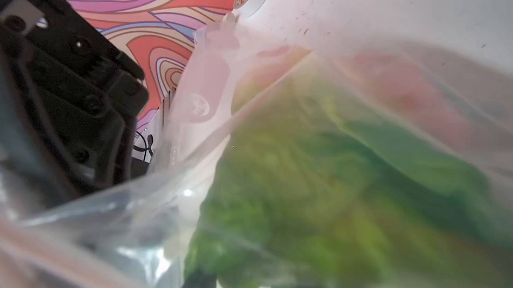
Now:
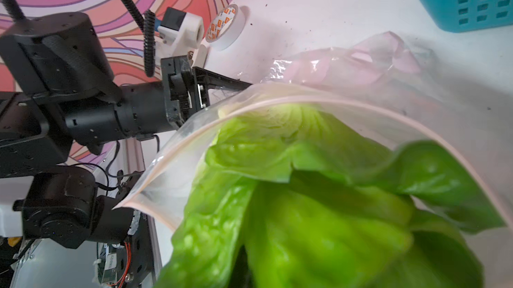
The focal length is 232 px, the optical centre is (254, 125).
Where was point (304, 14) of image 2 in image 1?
out of view
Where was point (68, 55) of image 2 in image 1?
moved
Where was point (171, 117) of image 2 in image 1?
moved
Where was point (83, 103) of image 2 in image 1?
moved
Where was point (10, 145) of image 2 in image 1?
moved
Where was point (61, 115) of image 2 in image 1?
moved
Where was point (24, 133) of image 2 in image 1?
moved
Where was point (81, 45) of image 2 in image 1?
moved
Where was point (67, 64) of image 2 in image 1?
moved
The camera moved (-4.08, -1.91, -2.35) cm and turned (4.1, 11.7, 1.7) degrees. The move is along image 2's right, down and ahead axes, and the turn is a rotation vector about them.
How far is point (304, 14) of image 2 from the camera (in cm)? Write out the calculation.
Same point in image 1: out of view, so can't triangulate
Estimated depth ≈ 35.8 cm
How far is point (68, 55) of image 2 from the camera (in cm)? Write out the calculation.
Same point in image 1: it moved, so can't triangulate
Estimated depth ≈ 20.1 cm
